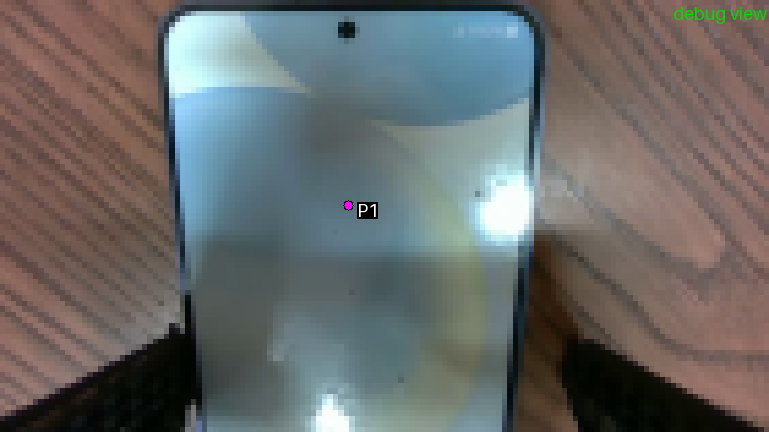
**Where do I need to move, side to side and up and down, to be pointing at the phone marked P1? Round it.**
Left by 1 centimetre / up by 4 centimetres

